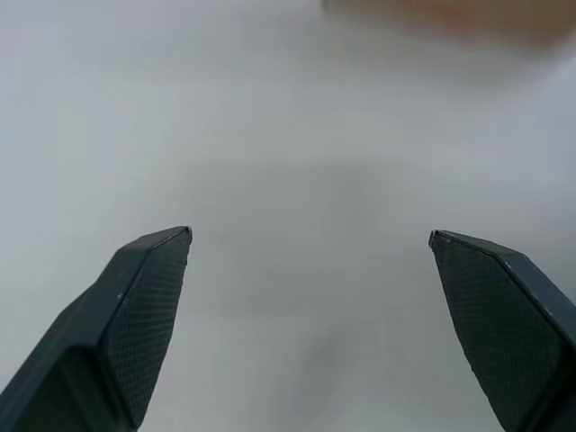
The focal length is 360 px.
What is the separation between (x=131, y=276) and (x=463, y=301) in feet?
0.239

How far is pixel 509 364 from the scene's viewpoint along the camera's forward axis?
66 millimetres

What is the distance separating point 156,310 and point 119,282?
0.012 meters

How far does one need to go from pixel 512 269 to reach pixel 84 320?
0.079 m

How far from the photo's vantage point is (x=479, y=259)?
0.258ft

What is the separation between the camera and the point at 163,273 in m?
0.078

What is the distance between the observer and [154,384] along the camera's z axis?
2.91 inches

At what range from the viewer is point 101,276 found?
69mm

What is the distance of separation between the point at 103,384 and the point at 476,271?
0.077 m

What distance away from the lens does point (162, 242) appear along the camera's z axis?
79 millimetres

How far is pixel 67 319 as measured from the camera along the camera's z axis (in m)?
0.059

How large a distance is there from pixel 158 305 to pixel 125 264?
12 mm

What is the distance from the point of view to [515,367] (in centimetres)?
6.4

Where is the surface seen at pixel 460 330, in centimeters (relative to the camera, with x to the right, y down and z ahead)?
(4.1, 2.7, 8.4)

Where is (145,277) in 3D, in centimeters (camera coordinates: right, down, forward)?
(-2.8, 1.2, 6.9)

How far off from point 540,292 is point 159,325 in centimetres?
7.5

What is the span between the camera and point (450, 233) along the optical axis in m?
0.100

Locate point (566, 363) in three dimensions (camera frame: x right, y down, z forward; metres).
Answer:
(0.045, 0.024, 0.057)
